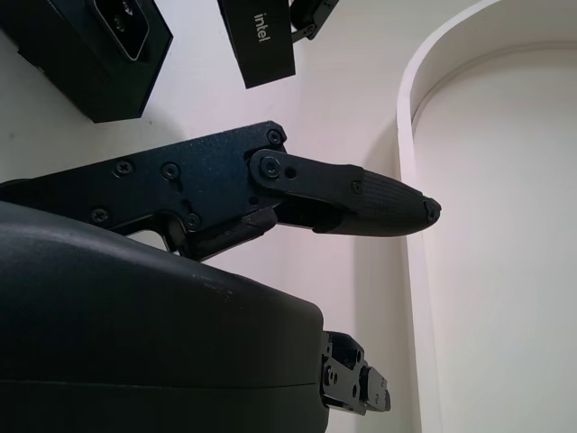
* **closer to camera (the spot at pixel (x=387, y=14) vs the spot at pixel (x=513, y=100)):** spot at pixel (x=513, y=100)
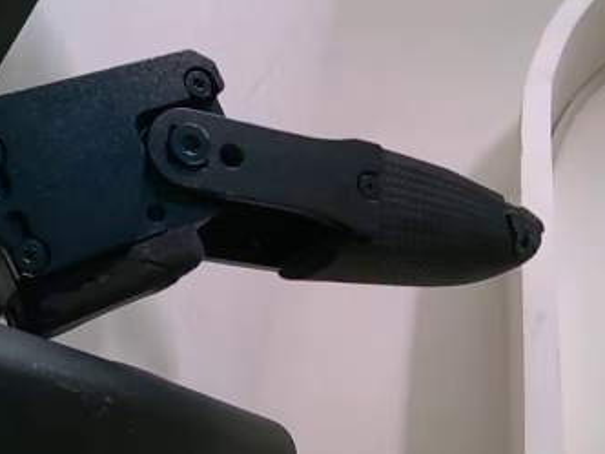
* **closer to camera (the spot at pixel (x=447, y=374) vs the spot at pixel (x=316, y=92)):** spot at pixel (x=447, y=374)
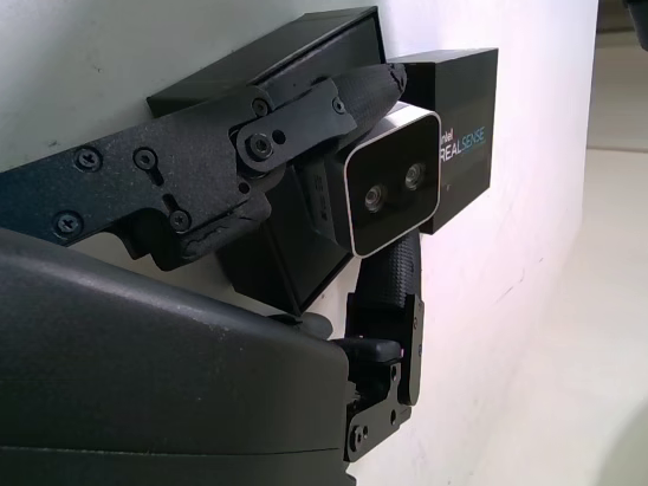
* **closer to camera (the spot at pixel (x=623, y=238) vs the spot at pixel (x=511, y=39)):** spot at pixel (x=511, y=39)
